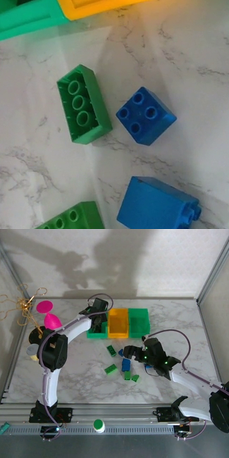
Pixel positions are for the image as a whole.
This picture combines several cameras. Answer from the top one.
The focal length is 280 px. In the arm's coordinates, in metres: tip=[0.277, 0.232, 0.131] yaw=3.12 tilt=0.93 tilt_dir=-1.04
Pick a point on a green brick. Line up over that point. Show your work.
Green brick: at (84, 105)
Where the gripper would land: (209, 206)
Error right in the image: about -0.089 m
Error up in the image: about 0.081 m
Image right, in the arm's axes = (cos(yaw), sin(yaw)) = (cos(3.12), sin(3.12)) = (-1.000, 0.022)
Image up, in the arm's axes = (-sin(yaw), cos(yaw)) = (-0.022, -1.000)
Move = error right * image right + error up * image up = -0.089 * (-1.000, 0.022) + 0.081 * (-0.022, -1.000) = (0.087, -0.083) m
Target = tip + move = (0.277, 0.232) + (0.087, -0.083) = (0.364, 0.149) m
Distance to move = sqrt(0.087^2 + (-0.083)^2) = 0.120 m
Lined up before moving (within 0.02 m)? 0.120 >= 0.02, so no
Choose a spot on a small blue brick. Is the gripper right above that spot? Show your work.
Small blue brick: at (146, 115)
Where the gripper would land: (209, 206)
Error right in the image: about -0.030 m
Error up in the image: about 0.061 m
Image right, in the arm's axes = (cos(yaw), sin(yaw)) = (cos(3.12), sin(3.12)) = (-1.000, 0.022)
Image up, in the arm's axes = (-sin(yaw), cos(yaw)) = (-0.022, -1.000)
Move = error right * image right + error up * image up = -0.030 * (-1.000, 0.022) + 0.061 * (-0.022, -1.000) = (0.029, -0.062) m
Target = tip + move = (0.277, 0.232) + (0.029, -0.062) = (0.306, 0.170) m
Distance to move = sqrt(0.029^2 + (-0.062)^2) = 0.068 m
Lined up (within 0.02 m)? 0.068 >= 0.02, so no
